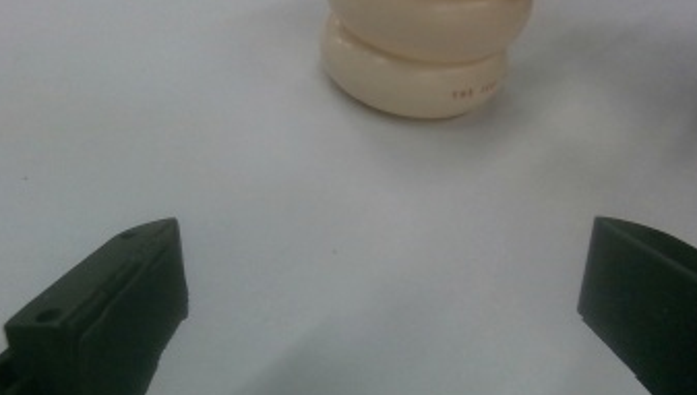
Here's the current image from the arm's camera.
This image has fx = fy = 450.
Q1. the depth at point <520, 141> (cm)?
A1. 23.2 cm

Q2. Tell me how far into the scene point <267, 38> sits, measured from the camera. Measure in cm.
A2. 27.3 cm

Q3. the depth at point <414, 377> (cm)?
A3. 13.7 cm

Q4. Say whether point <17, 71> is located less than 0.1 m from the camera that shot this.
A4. No

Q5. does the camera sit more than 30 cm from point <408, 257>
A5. No

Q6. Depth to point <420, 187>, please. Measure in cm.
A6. 19.8 cm

